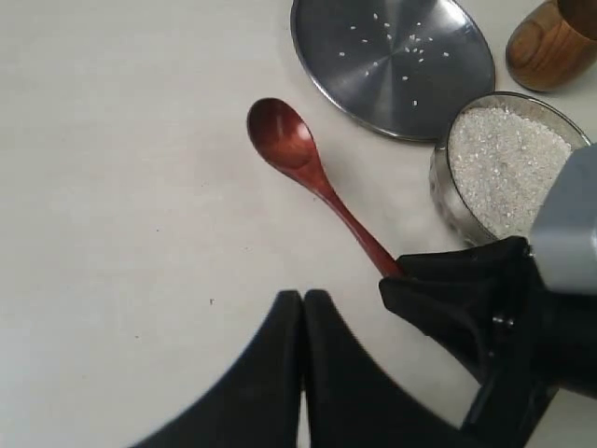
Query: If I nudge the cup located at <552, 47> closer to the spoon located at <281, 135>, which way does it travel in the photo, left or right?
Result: left
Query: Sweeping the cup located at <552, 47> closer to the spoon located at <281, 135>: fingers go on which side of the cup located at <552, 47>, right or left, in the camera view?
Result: right
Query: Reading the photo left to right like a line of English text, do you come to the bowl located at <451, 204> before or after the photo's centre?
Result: after
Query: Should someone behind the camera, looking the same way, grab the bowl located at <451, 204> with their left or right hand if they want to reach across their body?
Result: left
